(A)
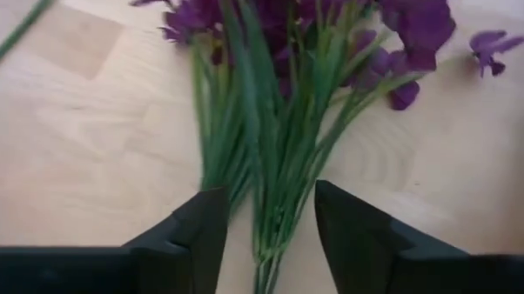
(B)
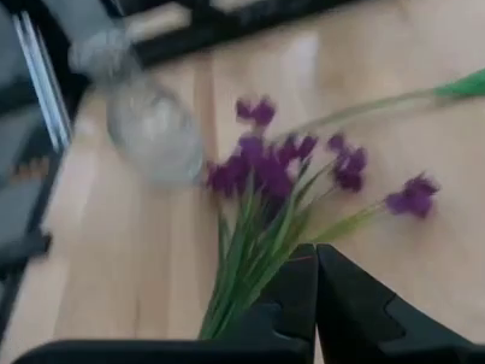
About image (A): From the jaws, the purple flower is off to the right as seen in the photo.
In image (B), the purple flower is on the right.
